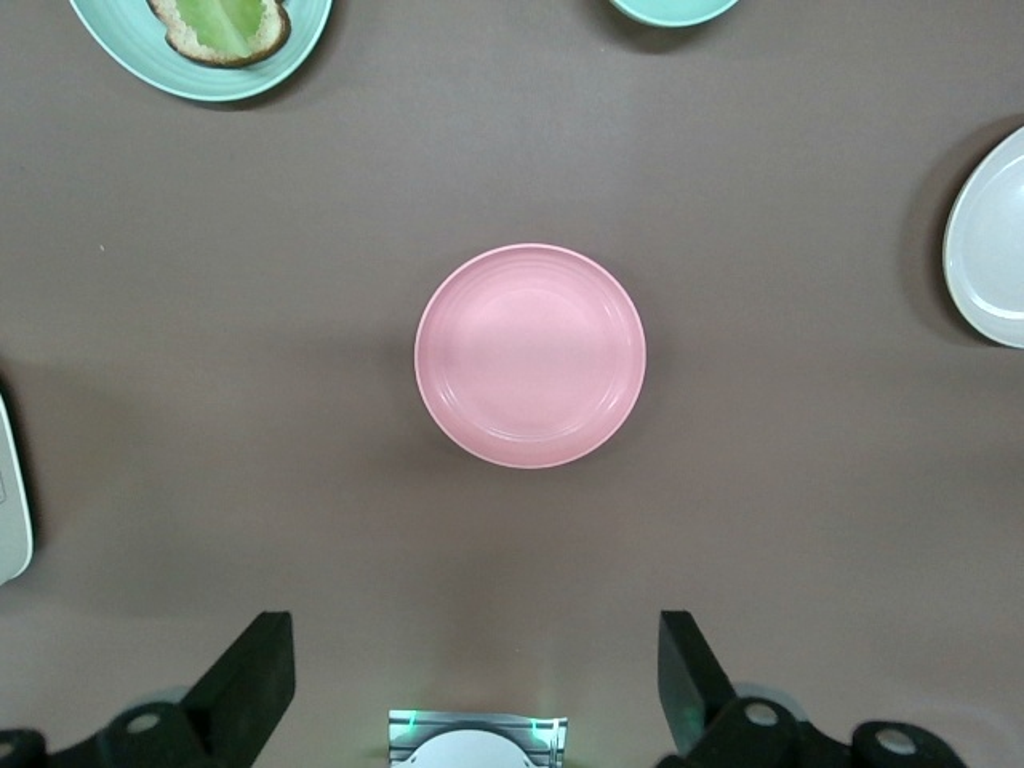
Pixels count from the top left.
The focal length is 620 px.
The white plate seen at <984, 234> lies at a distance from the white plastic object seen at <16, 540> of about 914mm.
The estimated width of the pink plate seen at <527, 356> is 197mm.
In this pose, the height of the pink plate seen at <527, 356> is 19mm.
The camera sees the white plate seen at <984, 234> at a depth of 520mm.
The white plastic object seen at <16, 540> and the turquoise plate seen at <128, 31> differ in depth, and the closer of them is the turquoise plate.
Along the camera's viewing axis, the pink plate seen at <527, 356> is 552mm out.
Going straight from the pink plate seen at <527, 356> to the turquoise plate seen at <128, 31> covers 396mm.
